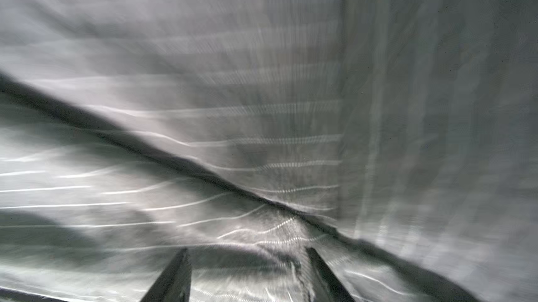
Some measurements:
Say how far the tool tip is from the cloth at pixel (174, 47).
a) 16.0 centimeters
b) 8.5 centimeters
b) 8.5 centimeters
